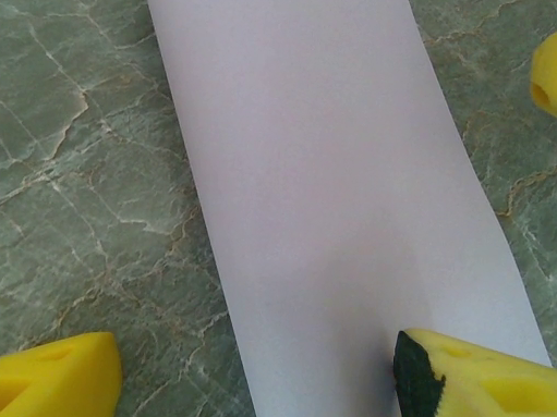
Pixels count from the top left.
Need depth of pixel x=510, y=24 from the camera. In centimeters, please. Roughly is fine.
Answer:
Around 16 cm.
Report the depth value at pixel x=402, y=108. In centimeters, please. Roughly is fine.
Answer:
Roughly 13 cm.
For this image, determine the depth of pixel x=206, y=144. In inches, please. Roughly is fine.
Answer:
I'd say 4 in.
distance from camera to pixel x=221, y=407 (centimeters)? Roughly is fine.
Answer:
Looks like 10 cm.
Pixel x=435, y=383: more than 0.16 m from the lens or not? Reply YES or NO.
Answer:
NO
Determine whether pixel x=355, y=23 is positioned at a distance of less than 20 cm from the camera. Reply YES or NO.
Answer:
YES
